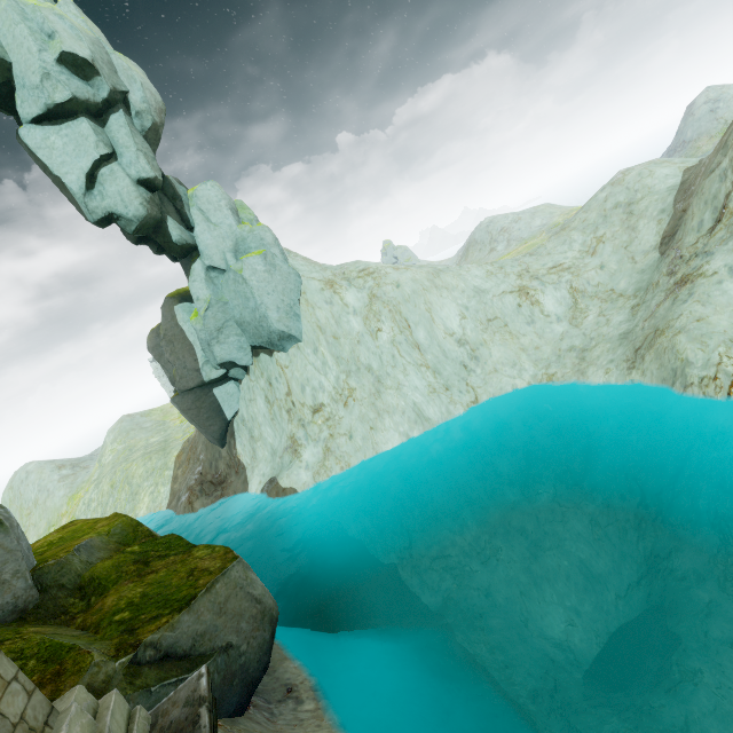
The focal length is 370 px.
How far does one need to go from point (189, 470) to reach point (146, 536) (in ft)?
70.4

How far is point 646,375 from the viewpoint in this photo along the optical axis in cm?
1552

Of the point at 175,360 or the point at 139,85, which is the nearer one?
the point at 139,85

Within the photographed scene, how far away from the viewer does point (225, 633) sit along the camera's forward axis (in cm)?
849

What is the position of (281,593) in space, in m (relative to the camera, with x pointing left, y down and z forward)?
(4.64, 12.36, 19.92)

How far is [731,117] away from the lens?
34.0 meters

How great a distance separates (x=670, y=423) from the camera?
14430mm

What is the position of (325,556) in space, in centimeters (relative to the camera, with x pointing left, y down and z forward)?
(226, 1055, 2041)

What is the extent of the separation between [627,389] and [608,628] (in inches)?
397

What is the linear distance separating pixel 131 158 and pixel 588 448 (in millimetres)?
27132

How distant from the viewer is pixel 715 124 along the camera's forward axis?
34.9 metres

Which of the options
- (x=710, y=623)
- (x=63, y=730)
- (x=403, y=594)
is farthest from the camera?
(x=403, y=594)

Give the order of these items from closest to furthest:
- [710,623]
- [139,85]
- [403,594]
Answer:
[710,623]
[403,594]
[139,85]

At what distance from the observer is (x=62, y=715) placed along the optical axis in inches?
166

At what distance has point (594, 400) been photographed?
17344mm

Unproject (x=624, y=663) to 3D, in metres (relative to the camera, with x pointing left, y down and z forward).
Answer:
(-10.14, 11.67, 14.39)

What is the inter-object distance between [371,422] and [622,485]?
12.6m

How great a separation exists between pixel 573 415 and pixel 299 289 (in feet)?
58.9

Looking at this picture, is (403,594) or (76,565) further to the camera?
(403,594)

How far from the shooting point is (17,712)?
382 centimetres

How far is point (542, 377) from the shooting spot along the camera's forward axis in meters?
20.0

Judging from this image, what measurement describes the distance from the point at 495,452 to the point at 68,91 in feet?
90.0

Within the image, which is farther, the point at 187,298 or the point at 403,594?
the point at 187,298
